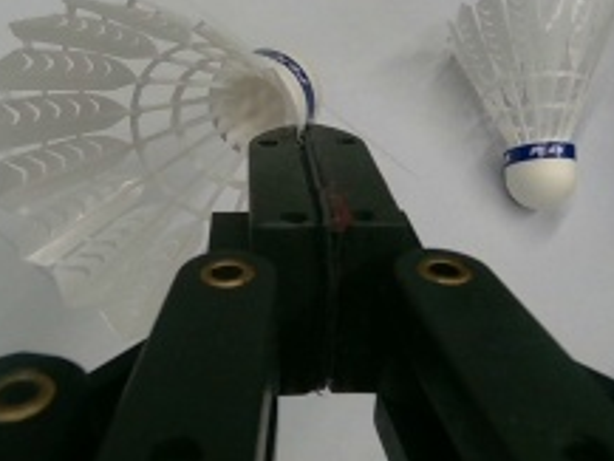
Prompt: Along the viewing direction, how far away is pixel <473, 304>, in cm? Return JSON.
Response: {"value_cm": 7.5}

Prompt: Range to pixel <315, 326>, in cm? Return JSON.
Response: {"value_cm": 9.0}

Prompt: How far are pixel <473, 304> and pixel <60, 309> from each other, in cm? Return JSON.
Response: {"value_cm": 14.8}

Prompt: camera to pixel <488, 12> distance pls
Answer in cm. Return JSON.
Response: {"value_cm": 22.8}

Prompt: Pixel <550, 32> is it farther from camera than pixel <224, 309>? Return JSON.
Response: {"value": true}

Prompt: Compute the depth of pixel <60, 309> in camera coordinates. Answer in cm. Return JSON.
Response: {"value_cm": 18.6}

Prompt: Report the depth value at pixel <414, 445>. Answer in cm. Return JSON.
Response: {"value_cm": 7.8}

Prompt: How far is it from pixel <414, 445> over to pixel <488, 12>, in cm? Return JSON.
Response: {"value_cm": 19.2}

